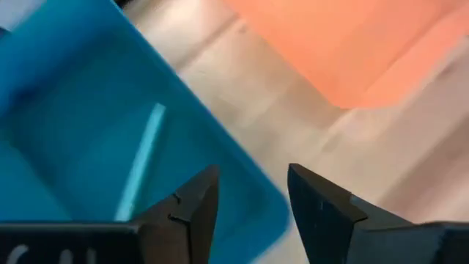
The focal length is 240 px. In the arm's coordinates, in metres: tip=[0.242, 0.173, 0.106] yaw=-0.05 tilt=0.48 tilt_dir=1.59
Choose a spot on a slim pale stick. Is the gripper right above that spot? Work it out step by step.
Slim pale stick: pixel (141, 159)
Where the gripper would land: (254, 172)
Gap right in the picture ≈ -0.109 m
Gap up in the picture ≈ 0.012 m
Picture right, in the arm's axes = (cos(yaw), sin(yaw)) = (cos(-0.05), sin(-0.05)) = (0.999, -0.050)
Picture up, in the arm's axes = (-sin(yaw), cos(yaw)) = (0.050, 0.999)
Move = gap right * picture right + gap up * picture up = -0.109 * (0.999, -0.050) + 0.012 * (0.050, 0.999) = (-0.108, 0.017) m
New position = tip + move = (0.242, 0.173) + (-0.108, 0.017) = (0.134, 0.190) m
Length of the move = sqrt((-0.108)^2 + 0.017^2) = 0.109 m
Lined up (within 0.02 m)? 0.109 >= 0.02, so no
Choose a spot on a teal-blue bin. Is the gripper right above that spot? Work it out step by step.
Teal-blue bin: pixel (44, 95)
Where the gripper would land: (254, 172)
Gap right in the picture ≈ -0.217 m
Gap up in the picture ≈ 0.079 m
Picture right, in the arm's axes = (cos(yaw), sin(yaw)) = (cos(-0.05), sin(-0.05)) = (0.999, -0.050)
Picture up, in the arm's axes = (-sin(yaw), cos(yaw)) = (0.050, 0.999)
Move = gap right * picture right + gap up * picture up = -0.217 * (0.999, -0.050) + 0.079 * (0.050, 0.999) = (-0.213, 0.090) m
New position = tip + move = (0.242, 0.173) + (-0.213, 0.090) = (0.029, 0.263) m
Length of the move = sqrt((-0.213)^2 + 0.090^2) = 0.231 m
Lined up (within 0.02 m)? 0.231 >= 0.02, so no
